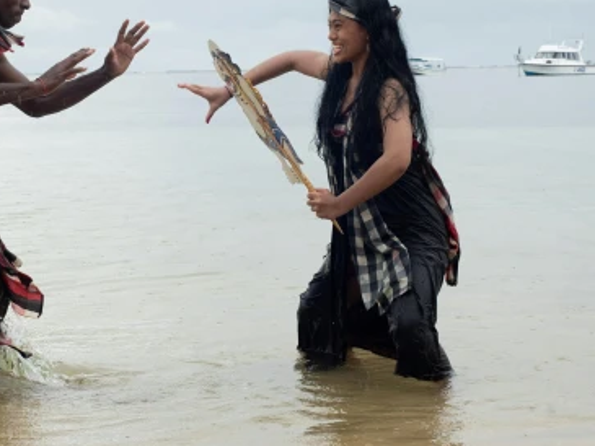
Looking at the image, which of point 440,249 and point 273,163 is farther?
point 273,163

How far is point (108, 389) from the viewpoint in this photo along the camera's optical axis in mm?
5647

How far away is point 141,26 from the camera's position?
5.27 metres

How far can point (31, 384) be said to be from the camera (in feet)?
18.5

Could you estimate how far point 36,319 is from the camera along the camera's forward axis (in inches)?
285

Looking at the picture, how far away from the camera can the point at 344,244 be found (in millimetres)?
5757

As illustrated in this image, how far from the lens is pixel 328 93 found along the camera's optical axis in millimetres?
5709

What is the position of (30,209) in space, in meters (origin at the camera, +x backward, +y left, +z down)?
(-13.84, 2.74, -0.14)

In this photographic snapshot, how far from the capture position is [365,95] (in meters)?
5.49

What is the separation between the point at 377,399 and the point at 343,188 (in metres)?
0.91

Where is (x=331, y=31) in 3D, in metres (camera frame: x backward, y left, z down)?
(-5.52, -0.14, -0.78)

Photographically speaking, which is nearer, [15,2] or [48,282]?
[15,2]

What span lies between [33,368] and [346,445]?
1.74 meters

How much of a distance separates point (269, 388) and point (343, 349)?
439 mm

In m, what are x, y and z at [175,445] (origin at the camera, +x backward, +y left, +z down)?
(-4.70, 0.42, 0.76)

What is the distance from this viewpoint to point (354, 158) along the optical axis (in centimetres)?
556

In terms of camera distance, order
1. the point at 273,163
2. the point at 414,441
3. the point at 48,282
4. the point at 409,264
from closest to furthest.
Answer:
1. the point at 414,441
2. the point at 409,264
3. the point at 48,282
4. the point at 273,163

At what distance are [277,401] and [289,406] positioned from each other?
0.11 metres

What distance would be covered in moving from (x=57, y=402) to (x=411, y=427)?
1414 mm

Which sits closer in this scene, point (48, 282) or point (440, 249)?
point (440, 249)

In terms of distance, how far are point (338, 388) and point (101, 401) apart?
3.13 ft

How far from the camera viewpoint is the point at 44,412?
516 cm

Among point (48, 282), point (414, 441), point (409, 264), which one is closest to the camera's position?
point (414, 441)
